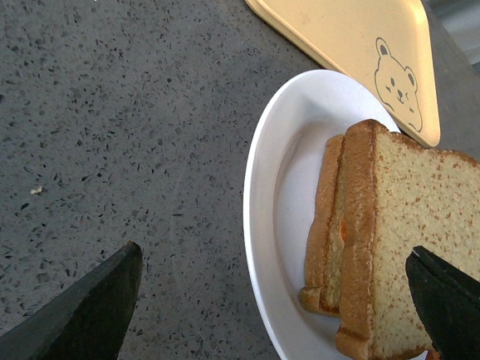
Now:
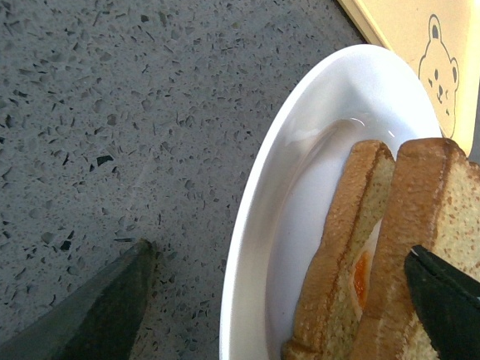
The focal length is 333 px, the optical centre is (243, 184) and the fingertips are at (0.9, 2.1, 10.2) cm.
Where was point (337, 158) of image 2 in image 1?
[315, 152]
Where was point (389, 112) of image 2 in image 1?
[345, 113]
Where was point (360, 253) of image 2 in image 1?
[342, 215]
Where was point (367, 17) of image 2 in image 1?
[317, 51]
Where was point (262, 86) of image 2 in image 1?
[249, 110]
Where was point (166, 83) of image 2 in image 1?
[187, 116]
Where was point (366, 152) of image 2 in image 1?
[335, 144]
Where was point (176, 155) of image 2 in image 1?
[200, 161]
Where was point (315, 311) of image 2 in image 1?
[316, 260]
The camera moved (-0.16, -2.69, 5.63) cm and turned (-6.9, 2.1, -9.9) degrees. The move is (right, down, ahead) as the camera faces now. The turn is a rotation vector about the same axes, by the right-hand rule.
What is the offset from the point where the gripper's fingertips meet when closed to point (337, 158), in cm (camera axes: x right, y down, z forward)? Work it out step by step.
Same point in image 1: (315, 152)
Lens distortion: small
Without the rotation = (315, 152) rotated by (6.9, -2.1, 9.9) degrees = (311, 124)
Parallax in y = 124 − 158 = -34 px
Pixels from centre = 124 − 184 = -60 px
Depth = (focal length × move down − pixels from centre × move ahead) ÷ parallax = (333 × (-2.69) − (-60) × 5.63) ÷ (-34) = (-895.77 − (-337.8)) ÷ (-34) = -557.97 ÷ (-34) = 16.4 cm
Right of the camera = (x − centre x) × depth ÷ focal length = (337 − 243) × 16.4 ÷ 333 = 4.6 cm
Down from the camera = (y − centre y) × depth ÷ focal length = (158 − 184) × 16.4 ÷ 333 = -1.3 cm
Offset = (right, down, depth) − fingertips = (4.6, -1.3, 16.4) − (0.9, 2.1, 10.2) = (3.7, -3.4, 6.2) cm
Between the fingers? no
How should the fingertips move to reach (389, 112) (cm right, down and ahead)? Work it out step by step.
Same point in image 1: (345, 113)
Lens distortion: small
Without the rotation = (345, 113) rotated by (6.9, -2.1, 9.9) degrees = (349, 89)
Parallax in x = 349 − 389 = -40 px
Pixels from centre = 349 − 243 = 106 px
Depth = (focal length × move right − pixels from centre × move ahead) ÷ parallax = (333 × (-0.16) − 106 × 5.63) ÷ (-40) = (-53.28 − 596.78) ÷ (-40) = -650.06 ÷ (-40) = 16.3 cm
Right of the camera = (x − centre x) × depth ÷ focal length = (389 − 243) × 16.3 ÷ 333 = 7.1 cm
Down from the camera = (y − centre y) × depth ÷ focal length = (112 − 184) × 16.3 ÷ 333 = -3.5 cm
Offset = (right, down, depth) − fingertips = (7.1, -3.5, 16.3) − (0.9, 2.1, 10.2) = (6.2, -5.6, 6.1) cm
Between the fingers? no
